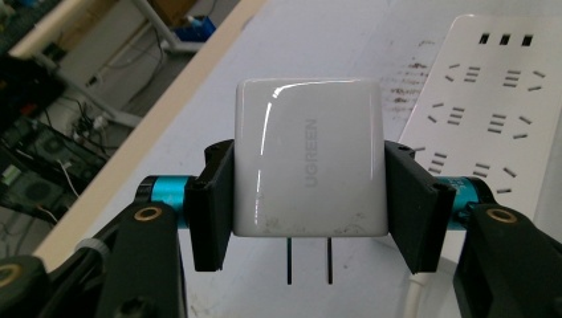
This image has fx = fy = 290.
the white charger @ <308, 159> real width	1.7 inches
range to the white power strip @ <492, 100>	8.1 inches
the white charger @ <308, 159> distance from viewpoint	3.2 inches
